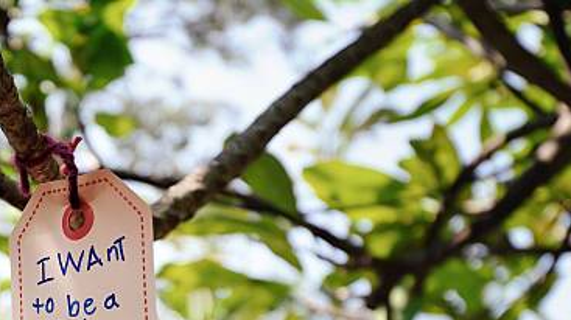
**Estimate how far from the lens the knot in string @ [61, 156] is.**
Maybe 22.8 in.

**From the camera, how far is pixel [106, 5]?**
It's 37.3 in away.

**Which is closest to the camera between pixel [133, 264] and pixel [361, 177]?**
That would be pixel [133, 264].

